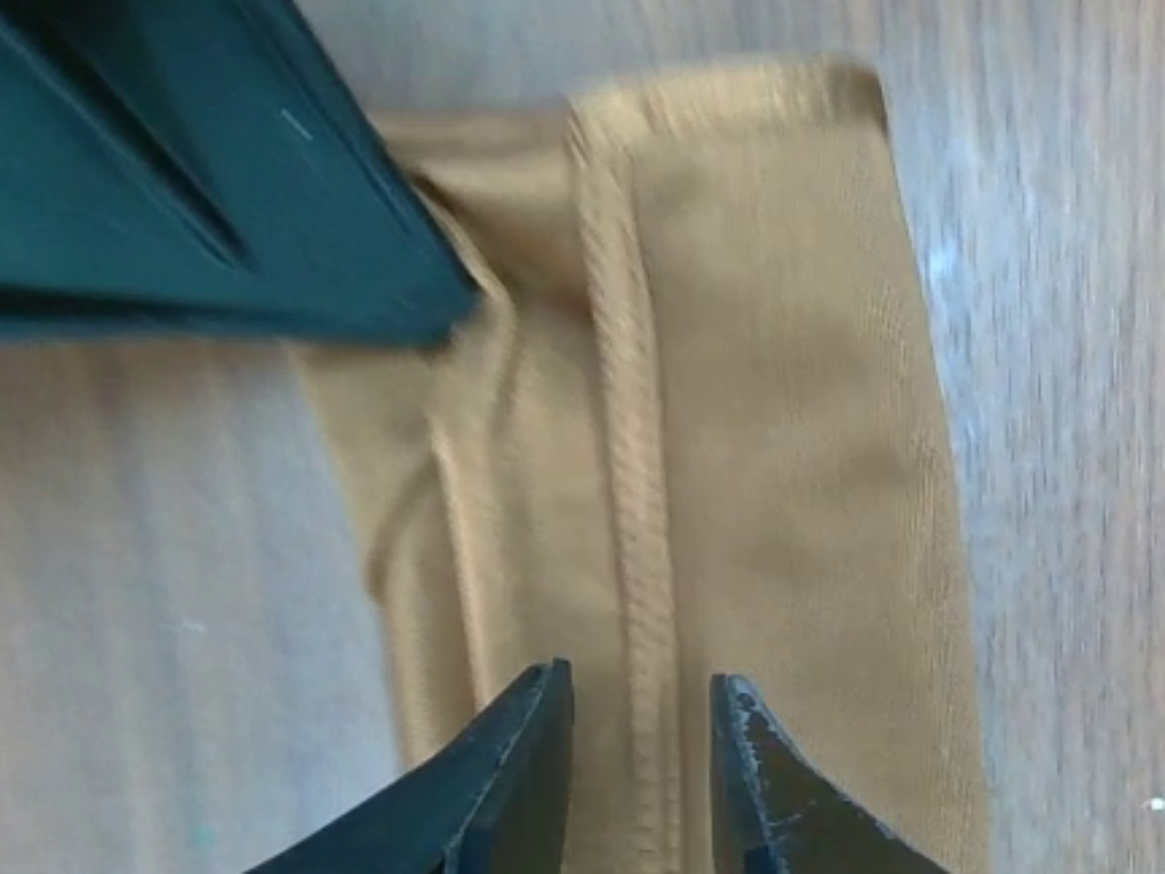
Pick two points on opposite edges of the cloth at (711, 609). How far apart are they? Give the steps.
True size ~ 9.4 cm
Opposite edges: (396, 670), (963, 562)
Size in pixels = sqrt((963 - 396)**2 + (670 - 562)**2) = 577 px
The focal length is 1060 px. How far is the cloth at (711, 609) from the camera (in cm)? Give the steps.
Depth = focal length * true size / size in pixels = 1060 * 9.4 / 577 = 17.3 cm
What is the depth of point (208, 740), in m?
0.173
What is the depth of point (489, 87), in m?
0.166
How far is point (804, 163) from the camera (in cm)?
16.3
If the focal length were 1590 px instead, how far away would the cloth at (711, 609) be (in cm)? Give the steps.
Depth = focal length * true size / size in pixels = 1590 * 9.4 / 577 = 25.9 cm
